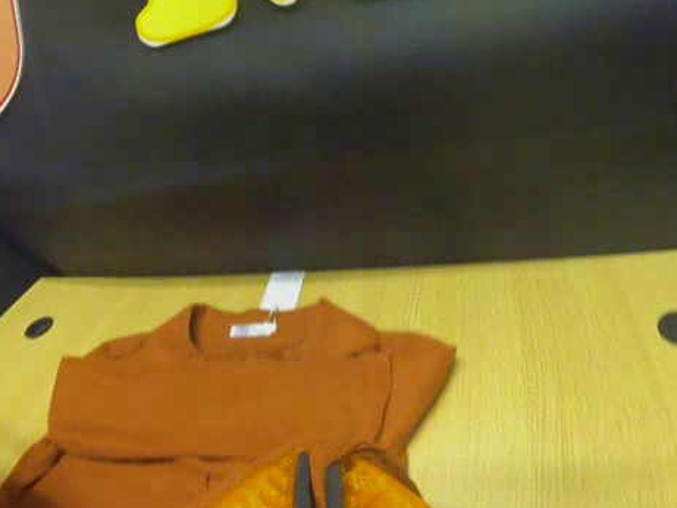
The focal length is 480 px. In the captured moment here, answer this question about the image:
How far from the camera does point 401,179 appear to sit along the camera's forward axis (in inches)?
18.76

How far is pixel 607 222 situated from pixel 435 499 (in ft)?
1.255

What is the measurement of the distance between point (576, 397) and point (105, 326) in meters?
0.582

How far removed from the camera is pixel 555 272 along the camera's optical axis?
523 mm

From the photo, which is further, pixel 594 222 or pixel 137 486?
pixel 594 222

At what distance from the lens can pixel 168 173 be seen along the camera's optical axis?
51.0 cm

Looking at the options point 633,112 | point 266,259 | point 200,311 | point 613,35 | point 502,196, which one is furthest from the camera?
point 266,259

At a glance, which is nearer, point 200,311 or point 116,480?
point 116,480

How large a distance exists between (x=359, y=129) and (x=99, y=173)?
331 mm

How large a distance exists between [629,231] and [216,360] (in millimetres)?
498

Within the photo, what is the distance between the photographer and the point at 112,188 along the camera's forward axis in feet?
1.771

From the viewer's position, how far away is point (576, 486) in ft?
0.942

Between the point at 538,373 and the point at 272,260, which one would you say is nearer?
the point at 538,373

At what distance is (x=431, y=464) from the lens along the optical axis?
343mm

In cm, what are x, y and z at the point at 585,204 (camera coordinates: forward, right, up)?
(46.3, 27.1, 6.1)

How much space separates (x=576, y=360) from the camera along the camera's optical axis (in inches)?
15.79

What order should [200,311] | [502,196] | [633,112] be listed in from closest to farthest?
[633,112], [502,196], [200,311]

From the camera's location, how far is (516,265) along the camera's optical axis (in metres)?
0.550

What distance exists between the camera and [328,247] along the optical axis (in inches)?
22.49

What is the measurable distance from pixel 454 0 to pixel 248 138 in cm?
25.4

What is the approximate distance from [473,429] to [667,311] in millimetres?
267

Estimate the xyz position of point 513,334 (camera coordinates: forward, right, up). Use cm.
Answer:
(45.3, 18.0, -9.3)

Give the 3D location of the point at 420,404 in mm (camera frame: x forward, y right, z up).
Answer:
(380, 71, -146)
